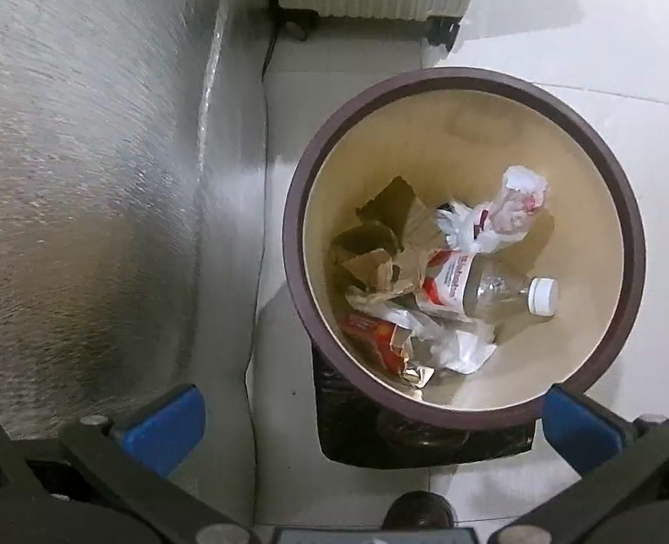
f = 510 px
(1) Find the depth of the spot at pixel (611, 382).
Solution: 0.786 meters.
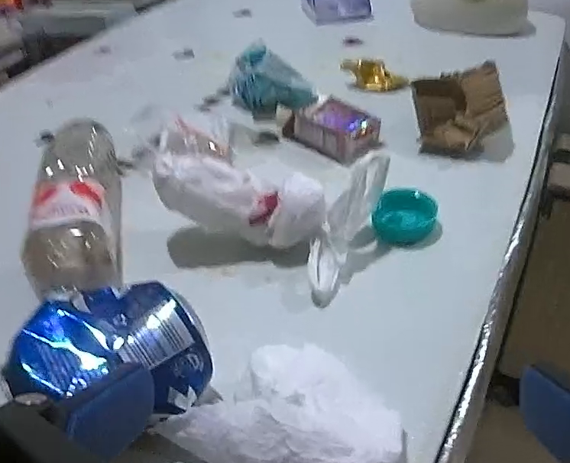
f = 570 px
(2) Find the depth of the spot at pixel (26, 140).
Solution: 0.588 meters.
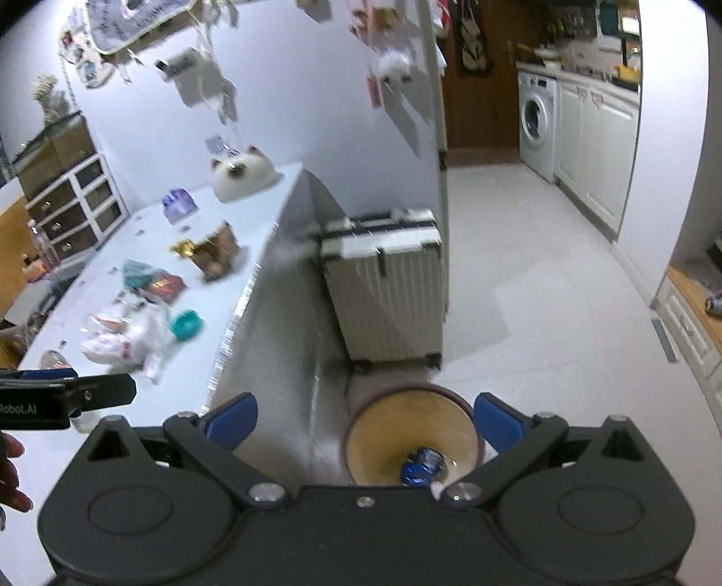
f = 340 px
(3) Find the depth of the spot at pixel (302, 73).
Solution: 0.740 meters.
